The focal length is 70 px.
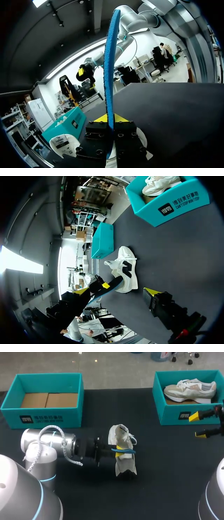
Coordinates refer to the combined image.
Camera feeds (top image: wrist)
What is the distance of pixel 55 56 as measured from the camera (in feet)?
7.944

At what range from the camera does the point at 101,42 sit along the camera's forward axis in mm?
2807

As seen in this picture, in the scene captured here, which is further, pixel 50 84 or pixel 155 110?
pixel 50 84

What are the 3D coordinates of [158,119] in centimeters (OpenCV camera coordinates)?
(16.6, 11.8, 20.5)

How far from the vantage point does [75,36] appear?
2431 millimetres

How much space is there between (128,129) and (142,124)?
8.40 inches

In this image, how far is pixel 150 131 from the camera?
0.590 ft

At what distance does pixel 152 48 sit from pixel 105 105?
446.2 cm

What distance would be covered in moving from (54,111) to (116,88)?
9.982 ft

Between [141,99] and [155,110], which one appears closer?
[155,110]

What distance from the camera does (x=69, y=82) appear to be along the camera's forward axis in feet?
7.391

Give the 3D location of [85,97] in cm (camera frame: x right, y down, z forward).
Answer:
(-97.6, 45.1, 264.8)

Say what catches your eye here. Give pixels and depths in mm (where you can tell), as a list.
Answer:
- shoe [63,143]
- insole [109,70]: 68 mm

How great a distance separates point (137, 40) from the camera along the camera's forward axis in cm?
334.1

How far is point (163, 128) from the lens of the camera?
0.510 ft

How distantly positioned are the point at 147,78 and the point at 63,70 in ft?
12.198

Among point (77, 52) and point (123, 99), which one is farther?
point (77, 52)

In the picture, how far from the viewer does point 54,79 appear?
9.174 feet
